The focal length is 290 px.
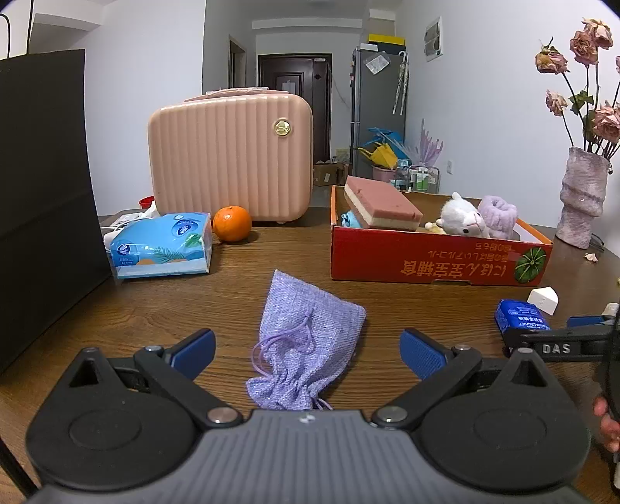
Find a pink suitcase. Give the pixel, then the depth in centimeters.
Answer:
(231,155), 45.7 centimeters

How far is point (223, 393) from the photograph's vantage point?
19.9cm

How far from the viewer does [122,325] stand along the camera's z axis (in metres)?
0.26

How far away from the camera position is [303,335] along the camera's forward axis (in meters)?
0.21

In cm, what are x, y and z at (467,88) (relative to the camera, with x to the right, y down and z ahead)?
(95.5, -103.2, 133.2)

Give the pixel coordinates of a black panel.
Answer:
(43,202)

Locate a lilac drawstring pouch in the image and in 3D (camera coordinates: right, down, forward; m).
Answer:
[308, 341], at (0.000, 0.061, 0.209)

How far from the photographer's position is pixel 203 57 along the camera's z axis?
80.84 inches

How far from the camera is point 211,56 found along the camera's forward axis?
2216 mm

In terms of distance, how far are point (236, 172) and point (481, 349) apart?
17.34 inches

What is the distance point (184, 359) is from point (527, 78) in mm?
1436

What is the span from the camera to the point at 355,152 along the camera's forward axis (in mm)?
2841

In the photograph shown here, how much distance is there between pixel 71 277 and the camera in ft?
0.89

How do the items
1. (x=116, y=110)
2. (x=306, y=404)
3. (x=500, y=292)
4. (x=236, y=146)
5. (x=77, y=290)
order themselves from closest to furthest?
(x=306, y=404), (x=77, y=290), (x=500, y=292), (x=236, y=146), (x=116, y=110)

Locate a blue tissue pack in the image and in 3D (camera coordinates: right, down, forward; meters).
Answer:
[163, 246], at (-0.182, -0.016, 0.331)

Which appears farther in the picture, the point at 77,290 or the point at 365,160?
the point at 365,160

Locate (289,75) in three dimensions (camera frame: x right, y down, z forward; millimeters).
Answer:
(-309, -2935, 3947)

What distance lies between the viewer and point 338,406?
192mm

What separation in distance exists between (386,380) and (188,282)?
25.8 cm

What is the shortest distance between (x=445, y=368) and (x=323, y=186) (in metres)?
4.24

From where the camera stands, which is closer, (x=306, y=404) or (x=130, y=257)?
(x=306, y=404)
